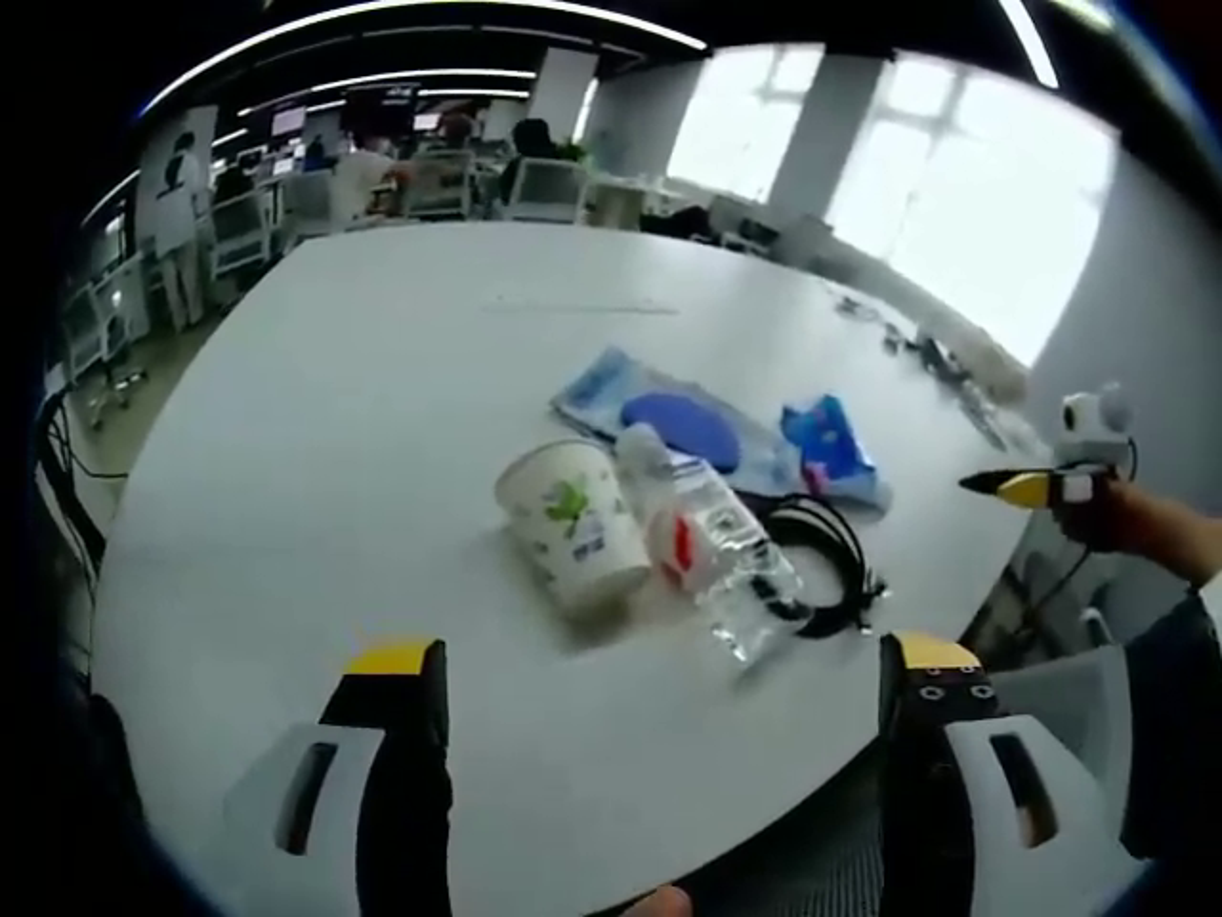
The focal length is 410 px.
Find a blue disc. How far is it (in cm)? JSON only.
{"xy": [690, 425], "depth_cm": 36.1}
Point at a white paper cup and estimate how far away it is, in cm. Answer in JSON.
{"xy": [558, 495], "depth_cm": 20.4}
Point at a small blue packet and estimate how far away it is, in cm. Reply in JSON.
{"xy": [837, 469], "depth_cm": 36.7}
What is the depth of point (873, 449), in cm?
46.1
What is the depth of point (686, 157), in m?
3.313
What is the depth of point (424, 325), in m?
0.402
